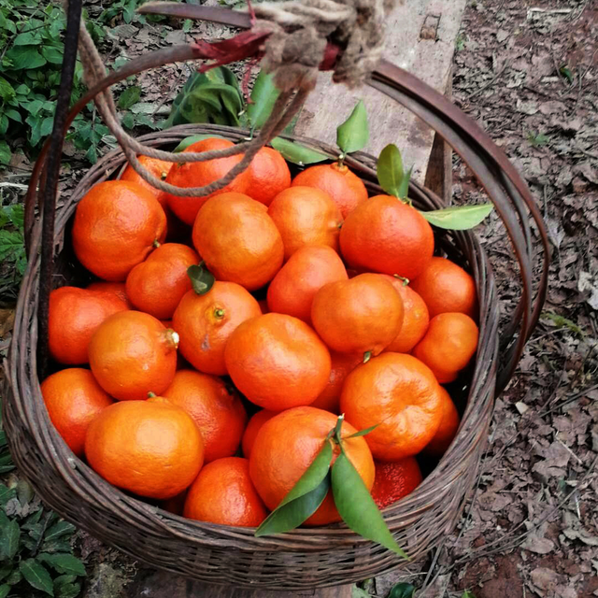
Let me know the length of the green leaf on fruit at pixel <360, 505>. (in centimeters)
Around 6.5 cm long.
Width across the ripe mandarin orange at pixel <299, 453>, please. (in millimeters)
Looks like 70 mm.
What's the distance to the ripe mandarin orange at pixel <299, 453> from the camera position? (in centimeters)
Looks like 50.0 cm.
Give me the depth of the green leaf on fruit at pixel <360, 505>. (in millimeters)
476 mm or so.
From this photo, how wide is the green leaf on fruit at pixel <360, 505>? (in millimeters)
Somewhere near 19 mm.
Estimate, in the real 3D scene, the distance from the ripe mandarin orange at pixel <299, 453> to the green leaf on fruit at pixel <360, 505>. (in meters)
That's roughly 0.047 m.
